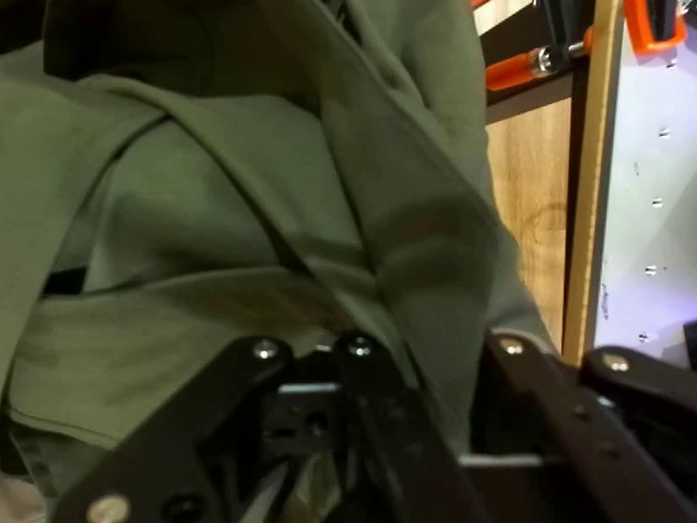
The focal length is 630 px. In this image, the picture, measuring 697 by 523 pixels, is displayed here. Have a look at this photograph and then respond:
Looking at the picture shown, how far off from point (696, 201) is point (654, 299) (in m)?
0.064

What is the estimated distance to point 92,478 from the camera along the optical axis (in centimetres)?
8.8

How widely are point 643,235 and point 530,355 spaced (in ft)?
0.981

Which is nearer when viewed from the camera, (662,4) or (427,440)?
(427,440)

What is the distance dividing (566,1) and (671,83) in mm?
95

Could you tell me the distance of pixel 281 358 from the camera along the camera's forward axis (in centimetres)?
12.1

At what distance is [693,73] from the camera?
1.275 feet

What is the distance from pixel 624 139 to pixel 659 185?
3.7 centimetres

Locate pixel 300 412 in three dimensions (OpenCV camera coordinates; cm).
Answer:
(-0.9, 2.7, 11.2)

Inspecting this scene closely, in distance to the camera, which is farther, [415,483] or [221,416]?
[221,416]

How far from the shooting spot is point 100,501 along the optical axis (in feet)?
0.275

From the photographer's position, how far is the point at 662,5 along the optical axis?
14.15 inches

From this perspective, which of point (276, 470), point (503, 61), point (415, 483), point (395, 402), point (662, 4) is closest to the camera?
point (415, 483)

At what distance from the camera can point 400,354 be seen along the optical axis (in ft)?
0.429

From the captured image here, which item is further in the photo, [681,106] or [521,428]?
[681,106]

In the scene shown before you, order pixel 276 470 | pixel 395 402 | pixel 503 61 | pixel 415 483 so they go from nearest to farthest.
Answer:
pixel 415 483
pixel 395 402
pixel 276 470
pixel 503 61

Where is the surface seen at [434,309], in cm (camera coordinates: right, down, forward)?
(1.8, 1.0, 13.5)

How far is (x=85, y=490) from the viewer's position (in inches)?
3.38

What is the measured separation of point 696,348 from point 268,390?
1.185ft

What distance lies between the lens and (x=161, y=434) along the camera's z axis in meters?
0.098

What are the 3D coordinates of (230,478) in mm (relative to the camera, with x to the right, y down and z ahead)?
(-18, 34, 96)

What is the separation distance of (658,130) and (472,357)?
1.044 ft

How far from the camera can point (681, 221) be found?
0.395 m
